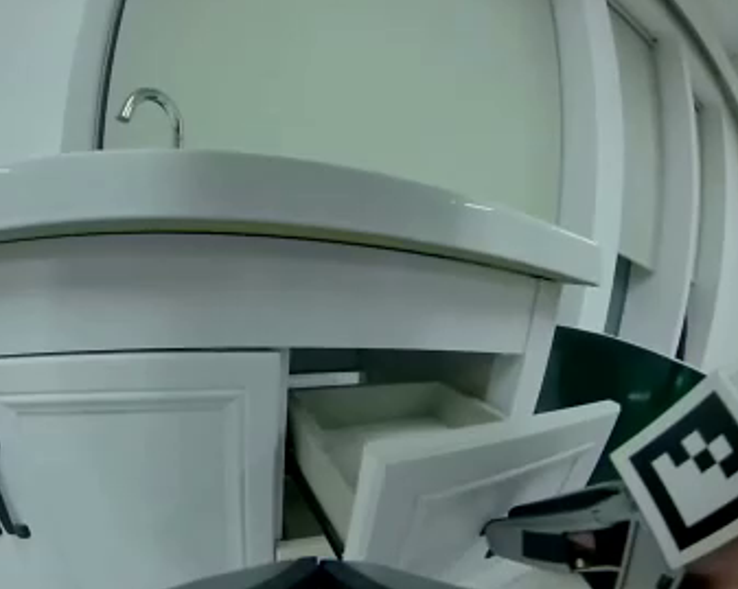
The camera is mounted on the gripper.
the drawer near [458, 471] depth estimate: 7in.
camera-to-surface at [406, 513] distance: 7in.
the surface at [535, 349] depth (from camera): 16in.
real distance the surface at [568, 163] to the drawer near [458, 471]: 62in.
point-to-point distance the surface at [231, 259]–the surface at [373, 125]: 36in.
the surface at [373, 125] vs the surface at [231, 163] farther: The surface at [373, 125].
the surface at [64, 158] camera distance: 7in.
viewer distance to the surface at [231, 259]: 10in.
